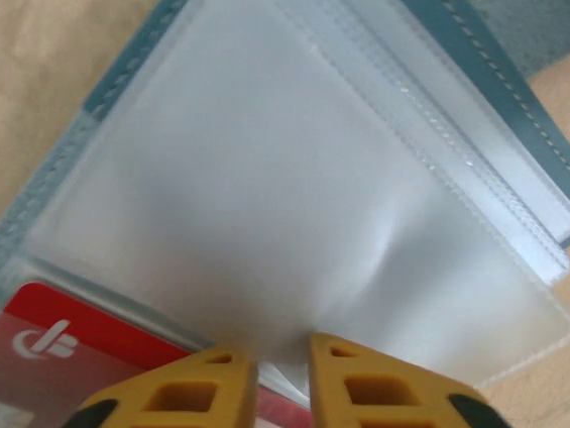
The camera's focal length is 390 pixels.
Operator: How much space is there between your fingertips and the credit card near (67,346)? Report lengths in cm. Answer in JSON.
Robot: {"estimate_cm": 5}
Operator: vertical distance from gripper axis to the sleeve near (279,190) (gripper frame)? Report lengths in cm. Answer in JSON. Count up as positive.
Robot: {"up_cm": 4}
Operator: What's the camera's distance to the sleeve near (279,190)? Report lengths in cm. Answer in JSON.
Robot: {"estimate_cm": 8}
